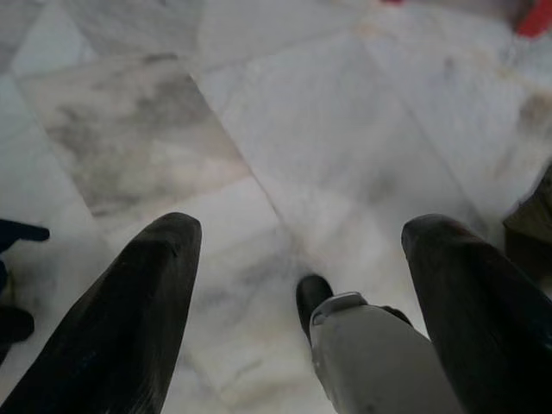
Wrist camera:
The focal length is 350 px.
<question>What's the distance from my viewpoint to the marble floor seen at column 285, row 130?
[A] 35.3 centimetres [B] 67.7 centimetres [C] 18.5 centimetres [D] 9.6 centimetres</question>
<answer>B</answer>
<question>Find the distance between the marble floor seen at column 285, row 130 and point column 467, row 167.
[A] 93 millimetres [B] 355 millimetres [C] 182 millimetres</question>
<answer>B</answer>
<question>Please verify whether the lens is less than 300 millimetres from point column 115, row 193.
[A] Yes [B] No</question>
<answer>B</answer>
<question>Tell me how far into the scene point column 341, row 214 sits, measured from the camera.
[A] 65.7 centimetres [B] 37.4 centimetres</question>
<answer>A</answer>
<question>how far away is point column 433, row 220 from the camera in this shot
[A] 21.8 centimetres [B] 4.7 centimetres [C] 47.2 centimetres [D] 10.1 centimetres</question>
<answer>D</answer>
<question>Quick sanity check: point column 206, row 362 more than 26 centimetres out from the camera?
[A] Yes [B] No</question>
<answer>A</answer>
